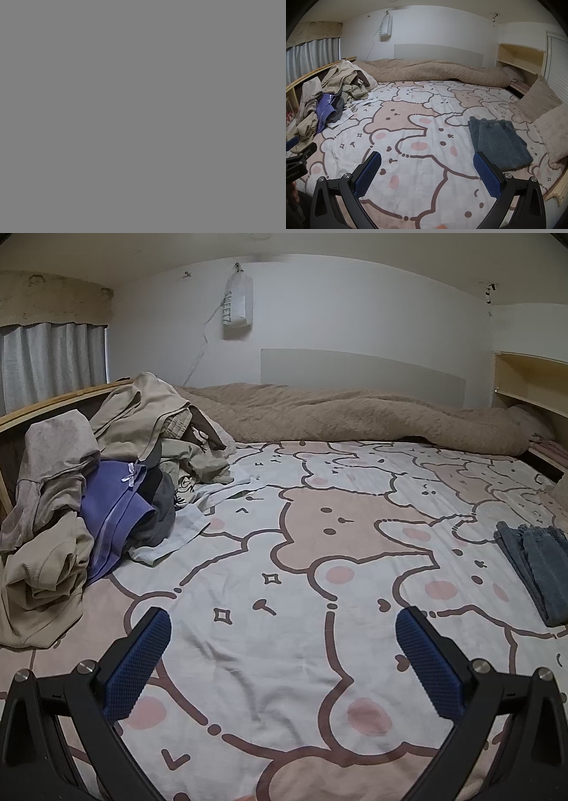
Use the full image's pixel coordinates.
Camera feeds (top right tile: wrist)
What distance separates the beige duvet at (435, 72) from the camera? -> Around 99.9 cm.
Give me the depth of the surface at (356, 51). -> Around 100.3 cm.
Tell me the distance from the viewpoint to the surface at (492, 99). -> Around 79.1 cm.
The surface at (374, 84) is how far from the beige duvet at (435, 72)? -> Around 59.9 cm.
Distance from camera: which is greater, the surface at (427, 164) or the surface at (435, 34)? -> The surface at (435, 34).
